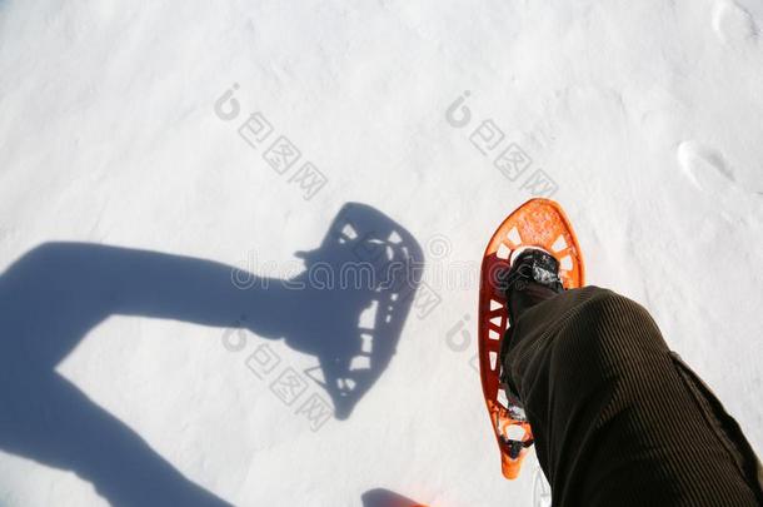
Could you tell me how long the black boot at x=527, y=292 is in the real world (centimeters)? Around 27.0 cm long.
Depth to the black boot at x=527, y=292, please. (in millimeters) Somewhere near 1316 mm.
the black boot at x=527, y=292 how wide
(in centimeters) Something like 10.8 cm.
